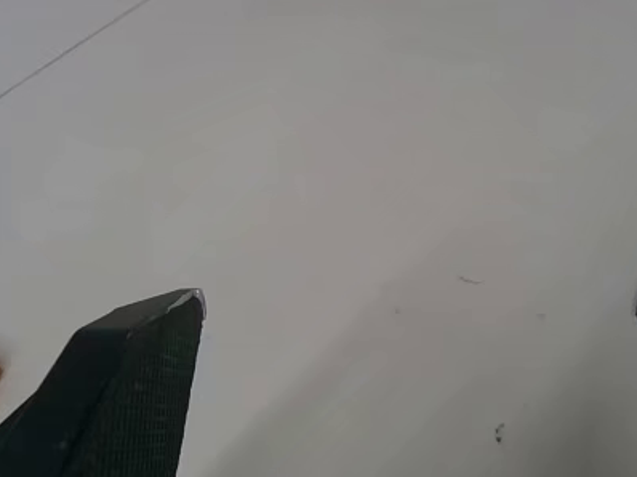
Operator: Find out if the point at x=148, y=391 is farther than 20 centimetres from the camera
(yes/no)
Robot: no
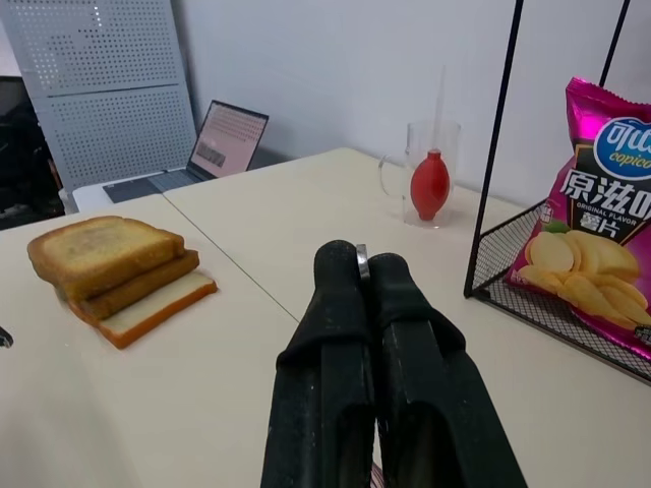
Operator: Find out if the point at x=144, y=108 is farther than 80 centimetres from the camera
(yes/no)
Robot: yes
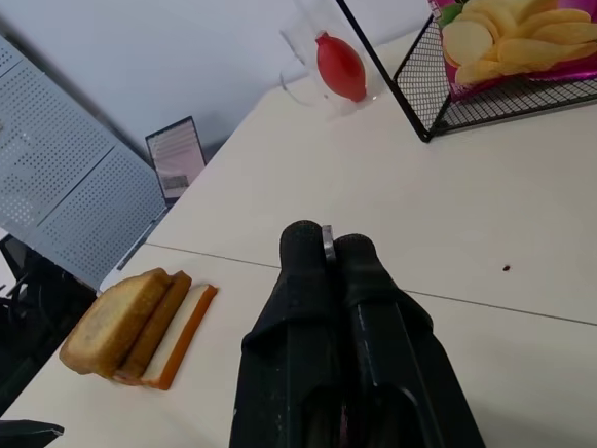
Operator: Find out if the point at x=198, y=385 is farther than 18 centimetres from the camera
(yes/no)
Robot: yes
